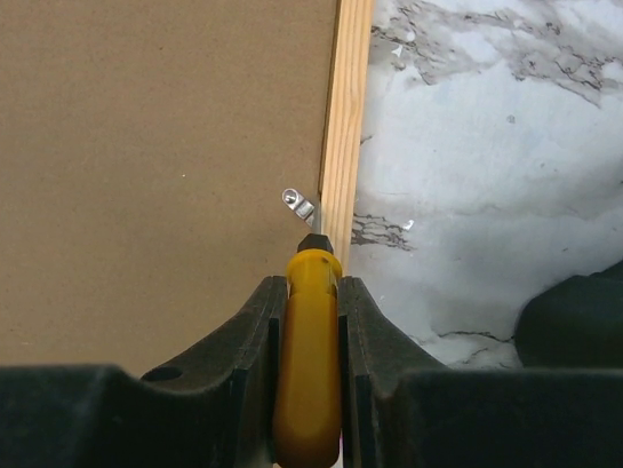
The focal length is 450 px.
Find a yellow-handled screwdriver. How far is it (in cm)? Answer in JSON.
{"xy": [305, 421], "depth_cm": 9.2}
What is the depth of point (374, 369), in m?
0.07
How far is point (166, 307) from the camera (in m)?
0.20
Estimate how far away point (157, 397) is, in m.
0.04
